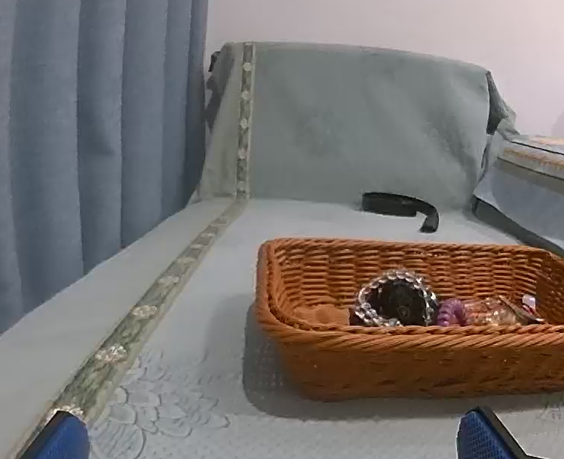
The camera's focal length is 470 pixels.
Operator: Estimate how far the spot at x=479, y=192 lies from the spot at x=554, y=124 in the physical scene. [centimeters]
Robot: About 52 cm.
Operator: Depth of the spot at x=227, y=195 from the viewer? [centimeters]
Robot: About 121 cm.
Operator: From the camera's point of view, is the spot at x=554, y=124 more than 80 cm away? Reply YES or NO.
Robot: YES.
